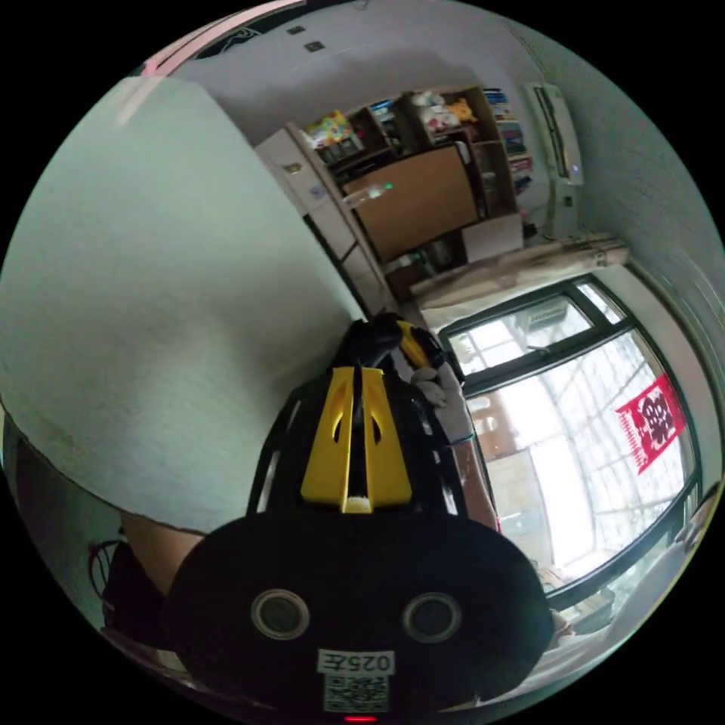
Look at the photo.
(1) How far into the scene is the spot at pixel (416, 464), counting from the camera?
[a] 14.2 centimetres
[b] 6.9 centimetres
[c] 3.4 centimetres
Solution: [b]
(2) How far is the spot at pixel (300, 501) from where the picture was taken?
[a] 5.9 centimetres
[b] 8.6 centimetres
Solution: [a]
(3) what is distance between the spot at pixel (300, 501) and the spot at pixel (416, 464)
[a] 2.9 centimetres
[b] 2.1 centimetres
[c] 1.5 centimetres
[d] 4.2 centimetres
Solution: [d]
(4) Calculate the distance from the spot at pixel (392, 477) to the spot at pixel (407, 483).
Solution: 0.6 centimetres.
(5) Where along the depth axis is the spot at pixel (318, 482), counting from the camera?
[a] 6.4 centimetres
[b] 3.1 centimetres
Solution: [a]
